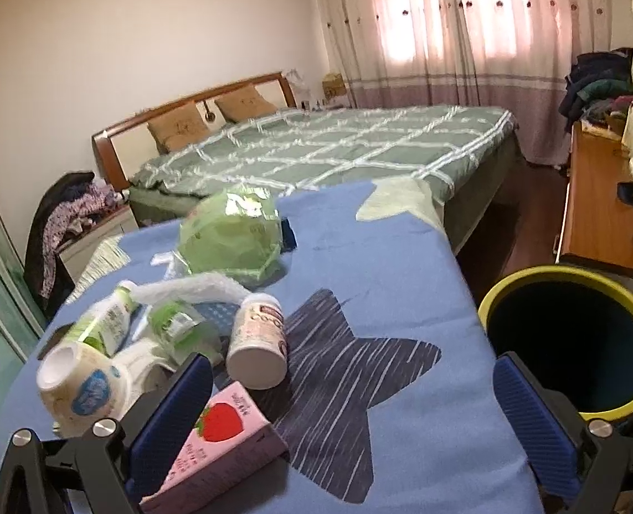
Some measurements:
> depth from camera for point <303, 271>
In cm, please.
39.5 cm or so.
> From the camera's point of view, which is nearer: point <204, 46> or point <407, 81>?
Point <204, 46> sits closer.
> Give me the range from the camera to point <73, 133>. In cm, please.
186.1 cm or so.
